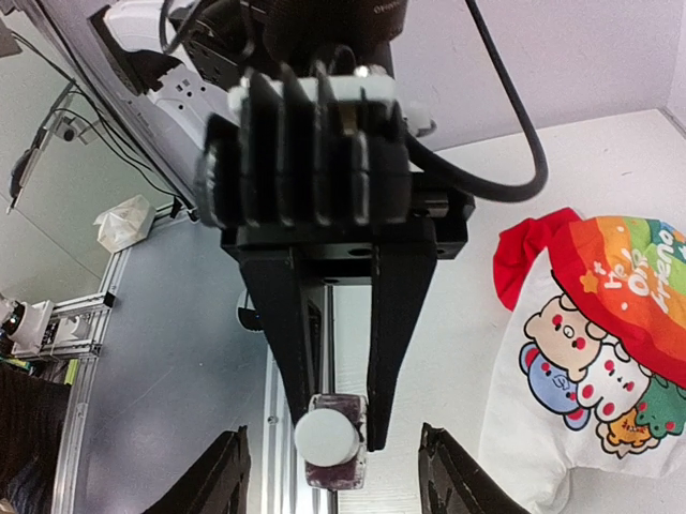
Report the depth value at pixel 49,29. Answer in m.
0.401 m
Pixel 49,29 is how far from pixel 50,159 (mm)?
852 mm
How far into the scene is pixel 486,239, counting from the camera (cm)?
50.0 cm
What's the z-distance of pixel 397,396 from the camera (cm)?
42.1 cm
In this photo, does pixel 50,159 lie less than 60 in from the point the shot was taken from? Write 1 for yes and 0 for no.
1
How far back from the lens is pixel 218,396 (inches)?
19.5 in
